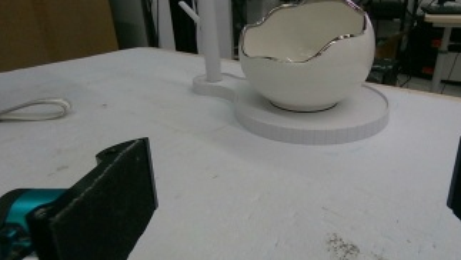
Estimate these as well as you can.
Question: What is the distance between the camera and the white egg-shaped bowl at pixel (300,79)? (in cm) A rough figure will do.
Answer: About 27 cm.

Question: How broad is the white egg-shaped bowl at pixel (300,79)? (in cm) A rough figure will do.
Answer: Around 12 cm, I'd say.

